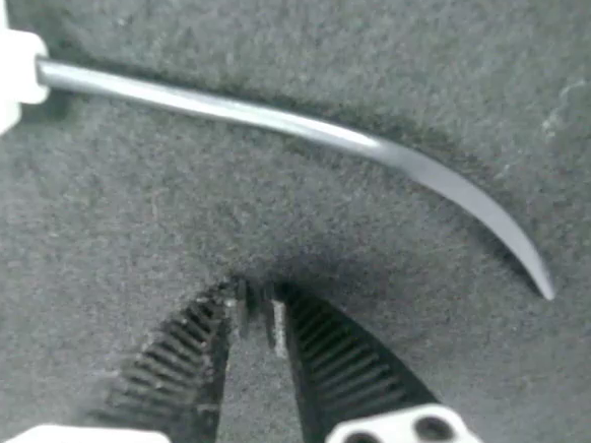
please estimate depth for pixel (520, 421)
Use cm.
~16.5 cm.
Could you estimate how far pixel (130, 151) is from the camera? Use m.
~0.119 m.
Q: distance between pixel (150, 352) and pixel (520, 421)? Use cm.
~13.6 cm.
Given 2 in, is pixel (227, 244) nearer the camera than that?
Nope.
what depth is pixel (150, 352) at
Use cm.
~10.0 cm.
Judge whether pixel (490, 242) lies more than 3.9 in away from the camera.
Yep.
